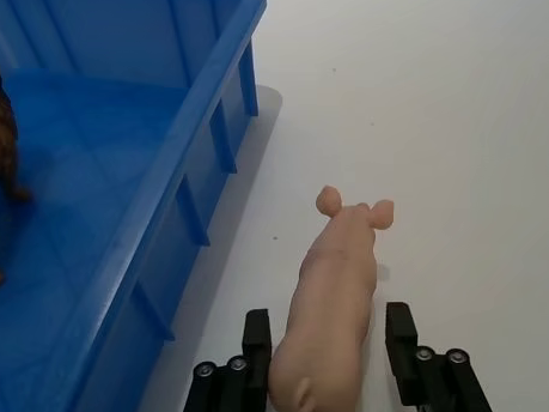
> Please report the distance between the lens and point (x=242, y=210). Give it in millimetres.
241
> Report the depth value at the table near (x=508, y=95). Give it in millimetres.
287
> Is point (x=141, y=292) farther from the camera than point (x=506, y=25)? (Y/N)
N
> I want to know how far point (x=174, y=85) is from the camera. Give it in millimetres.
297
